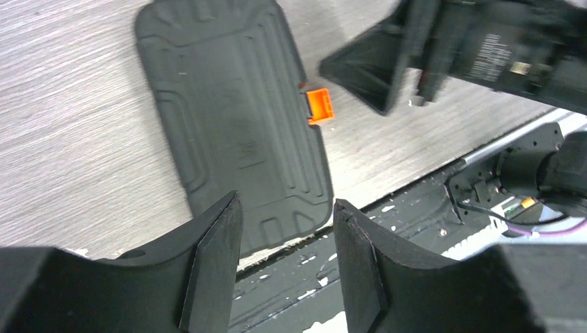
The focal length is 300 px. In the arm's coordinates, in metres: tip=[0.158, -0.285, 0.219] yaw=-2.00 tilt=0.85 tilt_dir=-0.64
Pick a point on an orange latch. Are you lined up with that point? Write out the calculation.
Orange latch: pixel (318, 96)
Where the gripper would land, going straight down: (255, 180)
Offset right in the picture ≈ 0.080 m
Offset up in the picture ≈ 0.092 m
Picture right, in the arm's axes = (cos(yaw), sin(yaw)) = (cos(-2.00), sin(-2.00)) = (-0.416, -0.909)
Picture up, in the arm's axes = (-sin(yaw), cos(yaw)) = (0.909, -0.416)
Move = offset right × picture right + offset up × picture up = 0.080 × (-0.416, -0.909) + 0.092 × (0.909, -0.416) = (0.050, -0.111) m
New position = tip + move = (0.158, -0.285) + (0.050, -0.111) = (0.208, -0.396) m
Length of the move = √(0.050² + (-0.111)²) = 0.122 m
Lined up (within 0.02 m)? 0.122 ≥ 0.02, so no
